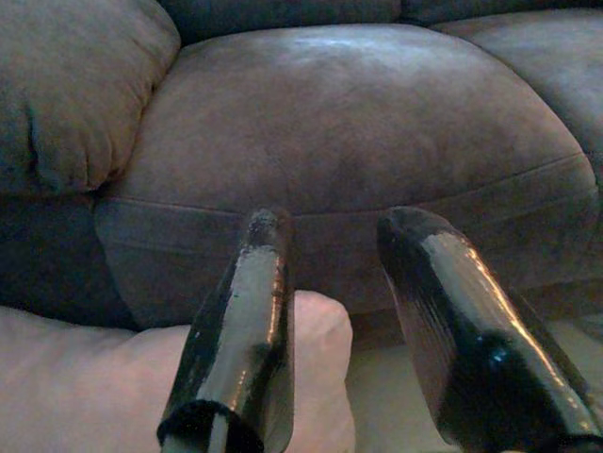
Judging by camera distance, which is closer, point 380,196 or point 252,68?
point 380,196

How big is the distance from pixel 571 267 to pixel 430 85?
27.4 centimetres

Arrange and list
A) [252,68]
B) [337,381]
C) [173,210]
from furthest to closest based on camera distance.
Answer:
[252,68] → [337,381] → [173,210]

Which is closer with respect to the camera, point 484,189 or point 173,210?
point 173,210

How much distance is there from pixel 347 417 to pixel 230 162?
310 millimetres

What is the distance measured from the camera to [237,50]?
0.539 metres

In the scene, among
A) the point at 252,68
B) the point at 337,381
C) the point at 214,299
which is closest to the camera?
the point at 214,299

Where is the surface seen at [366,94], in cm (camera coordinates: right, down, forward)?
(7.4, -13.7, 41.7)

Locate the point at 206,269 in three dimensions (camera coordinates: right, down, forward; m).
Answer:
(-0.089, 0.048, 0.366)

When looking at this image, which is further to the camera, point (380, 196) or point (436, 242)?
point (380, 196)

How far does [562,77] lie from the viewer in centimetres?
48.6

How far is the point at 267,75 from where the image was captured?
1.485 ft

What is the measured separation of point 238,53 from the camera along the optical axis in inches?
20.66

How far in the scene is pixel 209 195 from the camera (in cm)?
34.9

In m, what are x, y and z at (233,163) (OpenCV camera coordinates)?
(-0.062, -0.053, 0.359)

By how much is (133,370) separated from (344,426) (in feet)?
0.769

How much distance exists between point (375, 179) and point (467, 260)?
31.0cm

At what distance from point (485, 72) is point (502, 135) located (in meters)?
0.122

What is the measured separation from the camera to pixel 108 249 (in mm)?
354

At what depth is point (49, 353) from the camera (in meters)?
0.359

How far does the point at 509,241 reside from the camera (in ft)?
1.347

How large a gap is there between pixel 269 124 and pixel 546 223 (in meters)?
0.317

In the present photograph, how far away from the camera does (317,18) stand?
2.348ft
